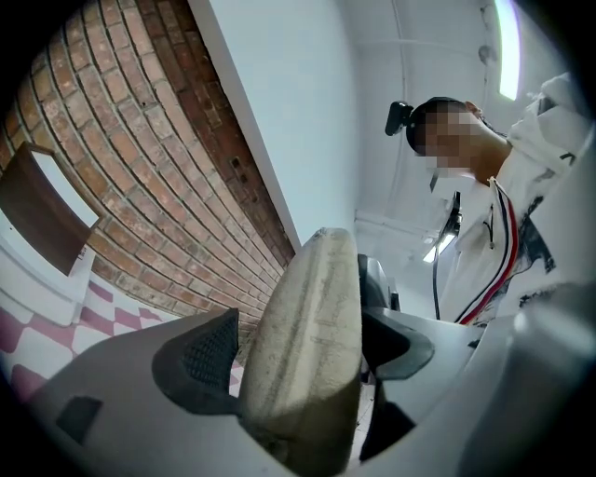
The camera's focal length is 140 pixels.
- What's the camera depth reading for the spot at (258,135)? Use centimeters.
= 41.0
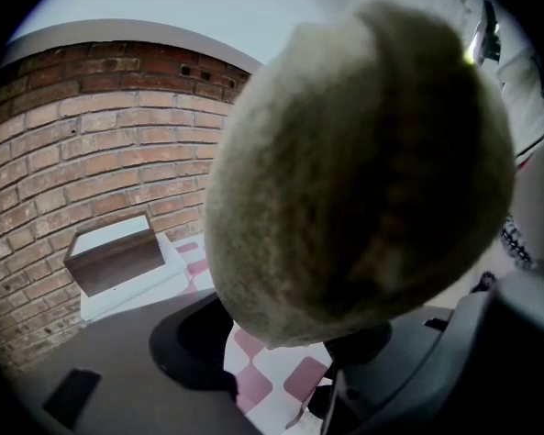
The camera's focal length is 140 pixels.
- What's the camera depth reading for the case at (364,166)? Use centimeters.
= 4.2
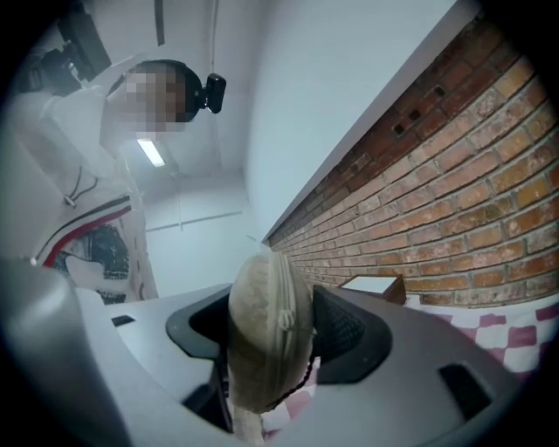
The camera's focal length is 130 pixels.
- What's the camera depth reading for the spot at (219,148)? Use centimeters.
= 194.9
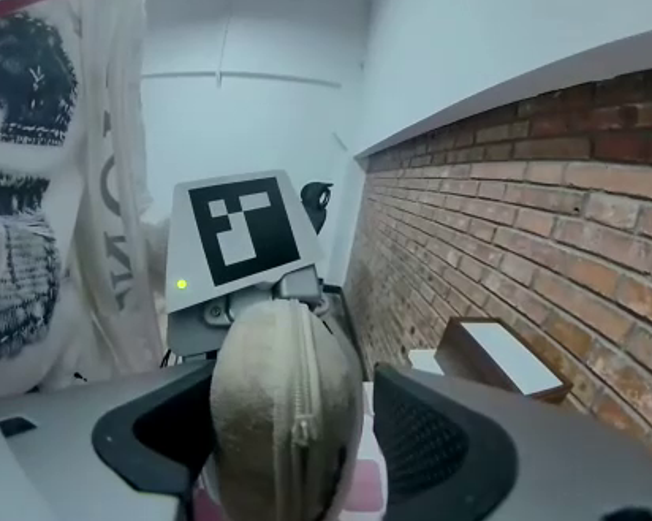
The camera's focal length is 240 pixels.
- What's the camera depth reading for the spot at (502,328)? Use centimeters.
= 39.4
